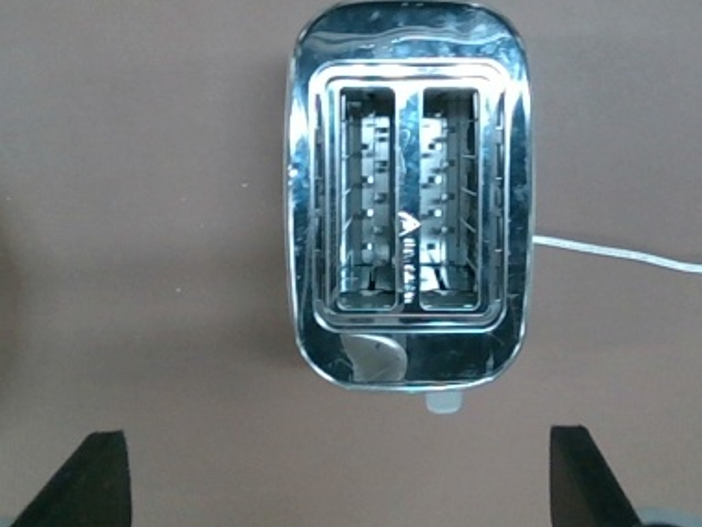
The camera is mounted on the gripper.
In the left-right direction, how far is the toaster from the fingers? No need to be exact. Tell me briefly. Best guess: 0.03 m right.
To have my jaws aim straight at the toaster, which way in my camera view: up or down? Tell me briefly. Looks like up.
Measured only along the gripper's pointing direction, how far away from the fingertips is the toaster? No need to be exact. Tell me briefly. Approx. 0.29 m.
